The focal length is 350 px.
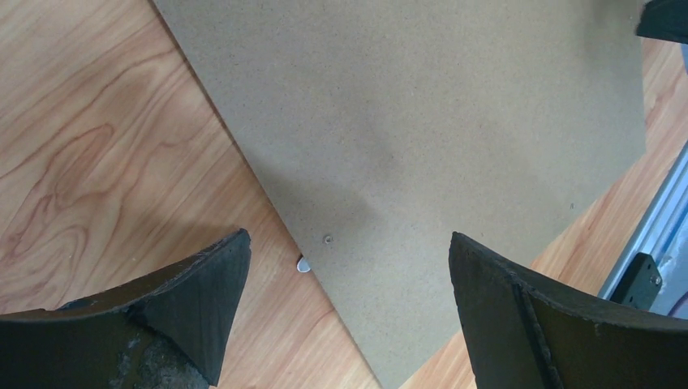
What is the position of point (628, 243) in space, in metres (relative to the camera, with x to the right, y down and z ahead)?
(0.274, 0.045, 0.341)

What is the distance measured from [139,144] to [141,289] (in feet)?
0.216

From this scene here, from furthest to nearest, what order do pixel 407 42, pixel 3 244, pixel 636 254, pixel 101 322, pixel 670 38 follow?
pixel 636 254 → pixel 670 38 → pixel 407 42 → pixel 3 244 → pixel 101 322

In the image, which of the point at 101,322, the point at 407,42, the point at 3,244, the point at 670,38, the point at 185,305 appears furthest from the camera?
the point at 670,38

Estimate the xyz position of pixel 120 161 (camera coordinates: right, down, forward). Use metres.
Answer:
(-0.083, -0.013, 0.125)

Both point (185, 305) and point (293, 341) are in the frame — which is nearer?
point (185, 305)

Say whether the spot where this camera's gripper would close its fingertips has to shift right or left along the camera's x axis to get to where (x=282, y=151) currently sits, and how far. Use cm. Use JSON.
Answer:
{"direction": "left", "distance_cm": 2.8}

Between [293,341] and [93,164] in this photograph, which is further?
[293,341]

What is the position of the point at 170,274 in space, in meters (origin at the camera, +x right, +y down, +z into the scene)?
(-0.049, 0.021, 0.095)

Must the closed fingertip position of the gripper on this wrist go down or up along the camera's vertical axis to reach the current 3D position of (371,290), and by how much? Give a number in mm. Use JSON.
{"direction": "down", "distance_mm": 33}

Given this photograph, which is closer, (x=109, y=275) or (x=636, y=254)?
(x=109, y=275)

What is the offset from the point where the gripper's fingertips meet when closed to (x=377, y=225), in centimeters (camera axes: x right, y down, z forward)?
(1.6, -0.3, 3.6)

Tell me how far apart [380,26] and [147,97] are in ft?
0.341

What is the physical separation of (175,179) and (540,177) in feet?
0.756

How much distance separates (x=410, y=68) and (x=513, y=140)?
0.306 feet

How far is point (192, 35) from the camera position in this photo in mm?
126

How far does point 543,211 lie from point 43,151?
28.3 centimetres

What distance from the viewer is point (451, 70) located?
18.8cm

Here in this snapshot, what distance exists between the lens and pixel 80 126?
117 mm

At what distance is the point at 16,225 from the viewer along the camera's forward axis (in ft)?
0.375

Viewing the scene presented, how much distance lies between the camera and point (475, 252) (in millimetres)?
118

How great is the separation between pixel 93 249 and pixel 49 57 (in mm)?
65

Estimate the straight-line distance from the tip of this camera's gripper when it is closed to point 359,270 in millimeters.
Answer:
42

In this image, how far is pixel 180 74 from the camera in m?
0.128

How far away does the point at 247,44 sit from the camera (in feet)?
0.446

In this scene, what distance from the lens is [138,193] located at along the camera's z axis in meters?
0.130

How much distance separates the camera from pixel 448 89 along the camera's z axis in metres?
0.189
